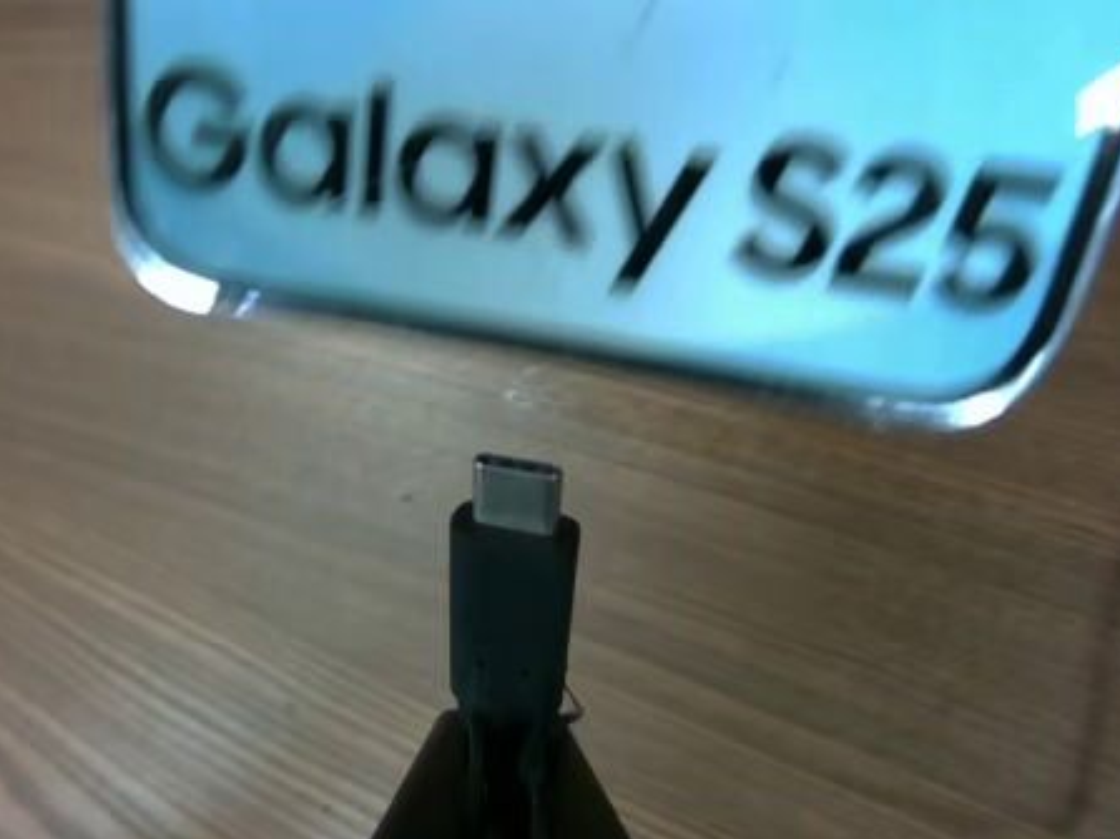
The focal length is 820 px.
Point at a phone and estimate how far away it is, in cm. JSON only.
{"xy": [759, 192], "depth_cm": 5.3}
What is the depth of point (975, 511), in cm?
25.6
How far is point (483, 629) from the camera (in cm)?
8.6
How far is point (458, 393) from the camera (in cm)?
32.7
